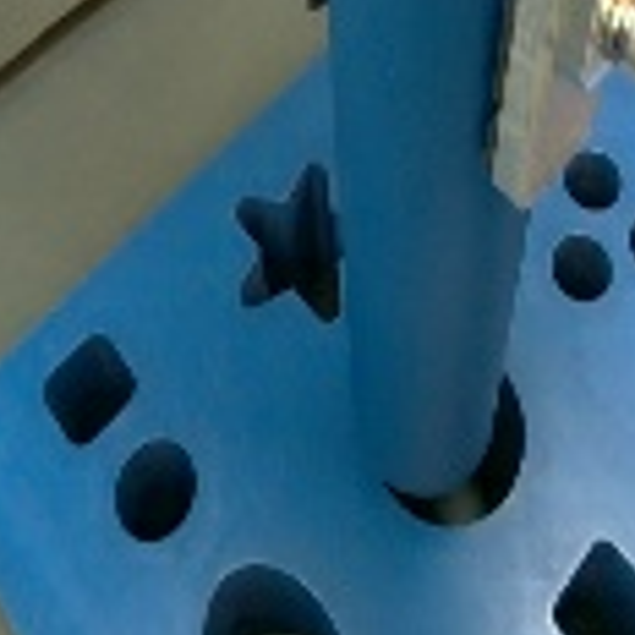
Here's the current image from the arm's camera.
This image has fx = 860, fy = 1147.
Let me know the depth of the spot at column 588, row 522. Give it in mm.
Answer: ~232 mm
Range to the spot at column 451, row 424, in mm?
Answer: ~204 mm
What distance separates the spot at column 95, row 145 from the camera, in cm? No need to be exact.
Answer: ~36 cm
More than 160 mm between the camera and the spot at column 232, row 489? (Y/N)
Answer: Y
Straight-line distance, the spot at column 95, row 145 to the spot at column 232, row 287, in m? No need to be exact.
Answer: ~0.12 m
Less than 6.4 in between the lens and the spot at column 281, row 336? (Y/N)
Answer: N
